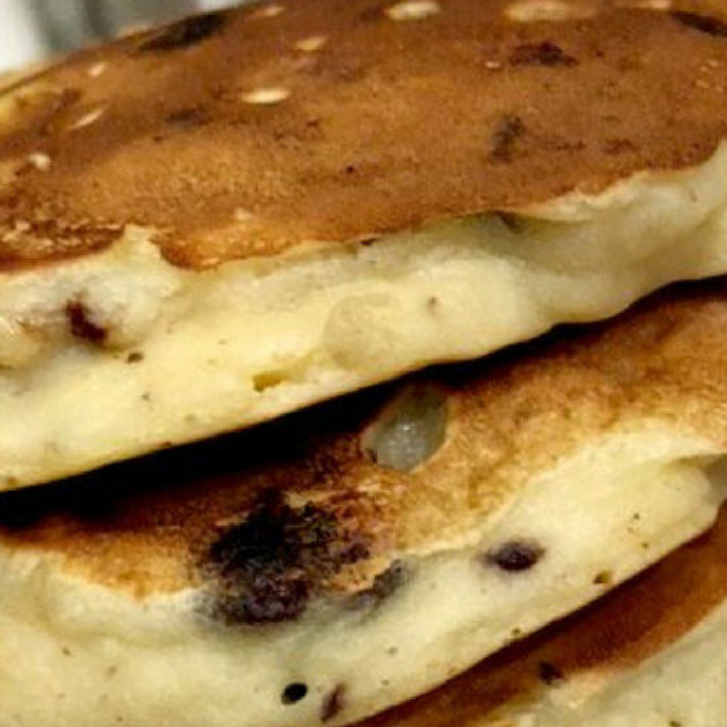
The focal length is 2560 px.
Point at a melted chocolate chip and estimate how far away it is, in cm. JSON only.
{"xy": [276, 562], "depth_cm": 25.9}
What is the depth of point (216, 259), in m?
0.257
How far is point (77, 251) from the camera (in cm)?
26.3
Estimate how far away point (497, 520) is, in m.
0.258
